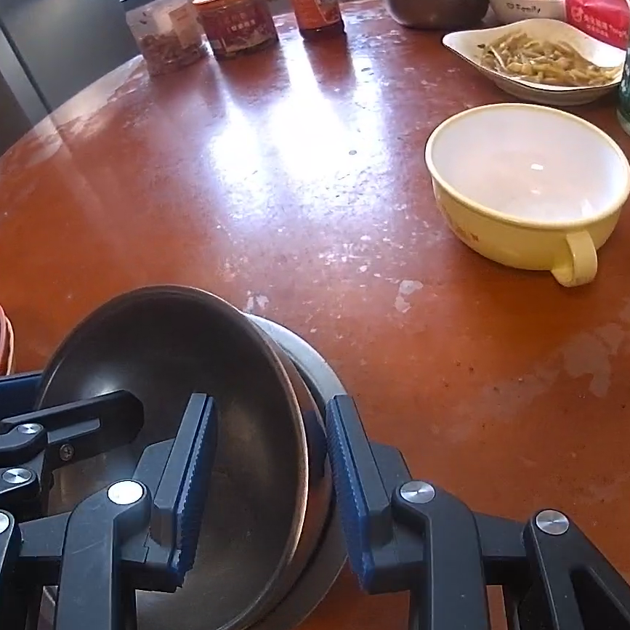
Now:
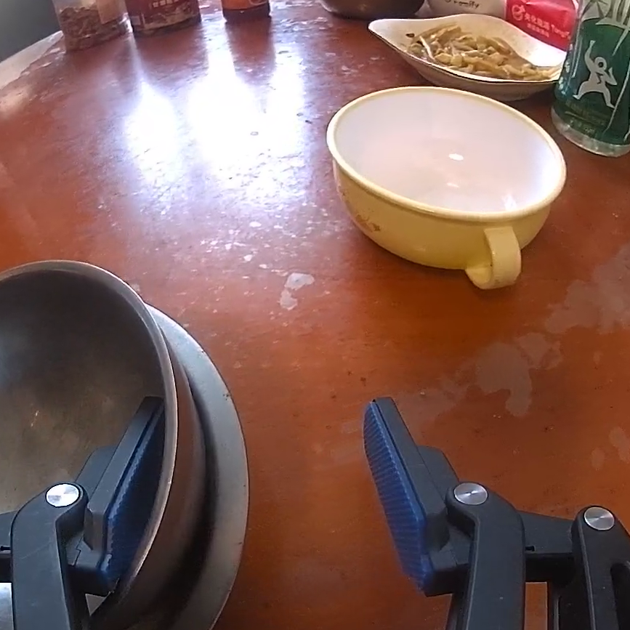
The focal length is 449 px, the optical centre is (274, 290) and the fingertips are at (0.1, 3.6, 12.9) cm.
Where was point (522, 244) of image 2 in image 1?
[598, 245]
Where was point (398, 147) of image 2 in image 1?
[486, 162]
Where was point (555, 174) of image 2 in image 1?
[623, 180]
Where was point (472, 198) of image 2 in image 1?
[554, 205]
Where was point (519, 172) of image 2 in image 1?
[592, 179]
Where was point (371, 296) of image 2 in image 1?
[472, 297]
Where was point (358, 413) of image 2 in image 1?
[467, 398]
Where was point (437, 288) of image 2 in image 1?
[527, 288]
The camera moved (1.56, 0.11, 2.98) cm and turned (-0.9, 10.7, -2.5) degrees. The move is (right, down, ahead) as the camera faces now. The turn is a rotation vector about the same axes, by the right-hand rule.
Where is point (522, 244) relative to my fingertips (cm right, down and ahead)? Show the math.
Same point in image 1: (598, 245)
Lens distortion: too large to triangulate
Estimated depth ≈ 16.7 cm
Right of the camera ≈ 10.4 cm
Down from the camera ≈ -1.9 cm
From the fingertips = (right, down, depth) − fingertips = (10.4, -1.9, 16.7) − (0.1, 3.6, 12.9) = (10.3, -5.5, 3.8) cm
Between the fingers? no
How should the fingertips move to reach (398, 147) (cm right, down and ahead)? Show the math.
Same point in image 1: (486, 162)
Lens distortion: too large to triangulate
Estimated depth ≈ 22.4 cm
Right of the camera ≈ 6.6 cm
Down from the camera ≈ -7.6 cm
From the fingertips = (right, down, depth) − fingertips = (6.6, -7.6, 22.4) − (0.1, 3.6, 12.9) = (6.5, -11.2, 9.5) cm
Between the fingers? no
